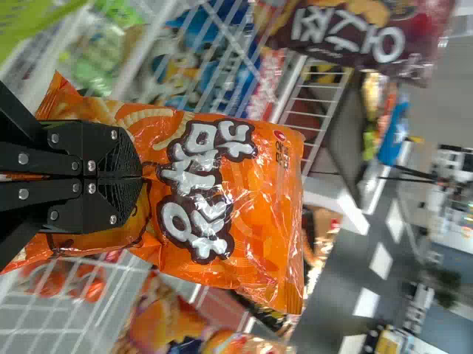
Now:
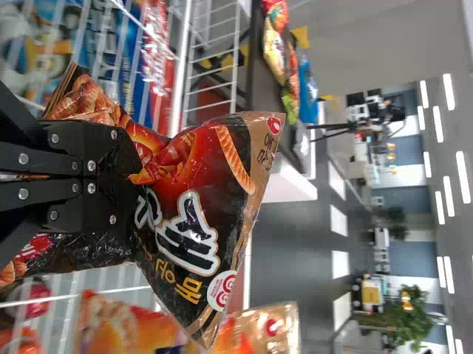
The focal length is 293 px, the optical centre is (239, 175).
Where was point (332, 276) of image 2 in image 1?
[353, 312]
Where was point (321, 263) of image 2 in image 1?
[346, 295]
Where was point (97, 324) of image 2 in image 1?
[153, 297]
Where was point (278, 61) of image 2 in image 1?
[375, 98]
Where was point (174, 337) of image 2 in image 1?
[200, 332]
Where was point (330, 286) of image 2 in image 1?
[347, 321]
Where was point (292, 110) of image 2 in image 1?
[371, 148]
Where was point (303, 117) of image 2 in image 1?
[381, 156]
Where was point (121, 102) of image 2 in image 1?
hidden
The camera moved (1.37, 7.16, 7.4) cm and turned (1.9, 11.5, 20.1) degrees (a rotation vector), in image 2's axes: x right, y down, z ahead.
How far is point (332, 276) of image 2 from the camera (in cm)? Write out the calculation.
In image 1: (353, 312)
Lens distortion: small
Corrected for the turn = (353, 312) rotated by (-1.9, -11.5, -20.1) degrees = (330, 279)
Disparity in y = 279 − 276 = 3 px, too small to triangulate
Estimated depth ≈ 509.1 cm
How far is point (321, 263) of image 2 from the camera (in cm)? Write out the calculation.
In image 1: (346, 295)
Lens distortion: small
Corrected for the turn = (346, 295) rotated by (-1.9, -11.5, -20.1) degrees = (319, 266)
Disparity in y = 266 − 263 = 3 px, too small to triangulate
Estimated depth ≈ 463.4 cm
